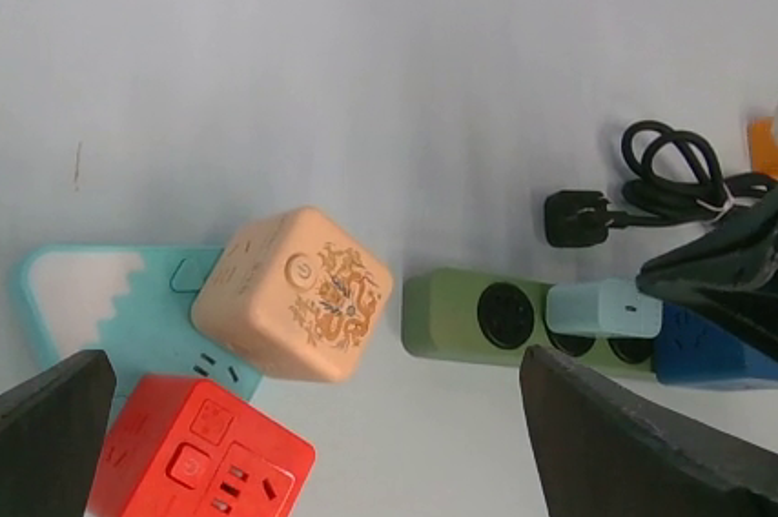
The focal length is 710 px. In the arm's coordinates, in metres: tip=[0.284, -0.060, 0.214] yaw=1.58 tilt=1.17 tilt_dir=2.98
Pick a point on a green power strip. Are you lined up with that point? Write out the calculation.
Green power strip: at (474, 317)
Going straight down, the gripper lands at: (199, 409)
Gap right in the image ≈ 0.162 m
Gap up in the image ≈ 0.059 m
Image right, in the arm's axes = (cos(yaw), sin(yaw)) = (cos(1.58), sin(1.58)) = (-0.009, 1.000)
Image up, in the arm's axes = (-sin(yaw), cos(yaw)) = (-1.000, -0.009)
Move = gap right × image right + gap up × image up = 0.162 × (-0.009, 1.000) + 0.059 × (-1.000, -0.009) = (-0.060, 0.161) m
New position = tip + move = (0.284, -0.060) + (-0.060, 0.161) = (0.224, 0.101) m
Distance to move = √((-0.060)² + 0.161²) = 0.172 m
Lined up (within 0.02 m)? 0.172 ≥ 0.02, so no
